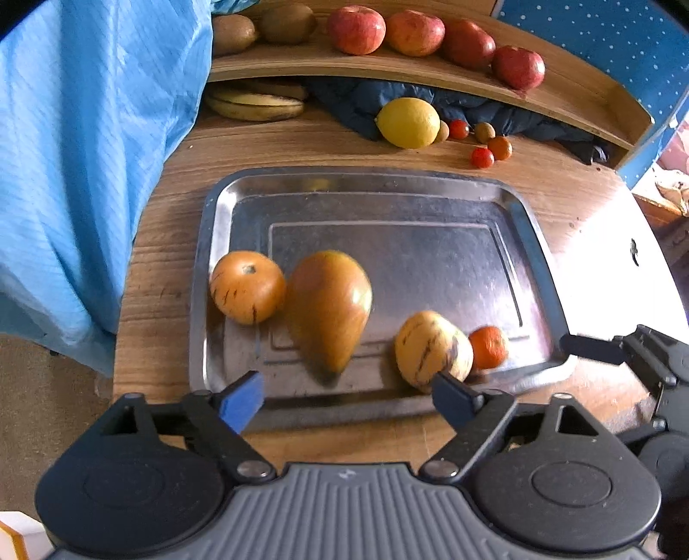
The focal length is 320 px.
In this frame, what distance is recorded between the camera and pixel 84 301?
20.7cm

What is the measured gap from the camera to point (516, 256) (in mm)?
266

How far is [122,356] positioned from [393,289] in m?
0.21

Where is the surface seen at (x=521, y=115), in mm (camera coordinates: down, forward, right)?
(-237, 321, 229)

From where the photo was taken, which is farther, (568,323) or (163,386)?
(568,323)

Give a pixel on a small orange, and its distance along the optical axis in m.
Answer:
[487, 346], 0.200 m

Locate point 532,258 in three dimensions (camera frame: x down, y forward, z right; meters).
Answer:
(-0.036, 0.264, 0.176)

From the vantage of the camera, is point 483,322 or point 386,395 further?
point 483,322

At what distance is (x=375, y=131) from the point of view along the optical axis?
29.8cm

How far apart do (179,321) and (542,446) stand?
221 millimetres

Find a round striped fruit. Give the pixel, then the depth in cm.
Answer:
[246, 286], 18.0 cm

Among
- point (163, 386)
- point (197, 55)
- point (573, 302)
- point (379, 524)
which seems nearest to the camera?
point (379, 524)

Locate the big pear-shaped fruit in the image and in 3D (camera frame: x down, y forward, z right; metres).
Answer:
(330, 310), at (0.008, 0.174, -0.009)

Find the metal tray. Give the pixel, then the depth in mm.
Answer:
[430,193], 279 mm

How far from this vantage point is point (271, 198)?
255mm

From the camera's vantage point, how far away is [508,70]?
273 millimetres

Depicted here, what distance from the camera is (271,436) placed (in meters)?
0.18

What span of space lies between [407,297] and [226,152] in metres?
0.22

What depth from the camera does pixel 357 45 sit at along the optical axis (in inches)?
9.74

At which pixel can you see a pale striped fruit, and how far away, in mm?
(430,345), 175 mm

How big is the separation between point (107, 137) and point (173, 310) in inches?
5.28

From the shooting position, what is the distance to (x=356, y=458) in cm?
18.4
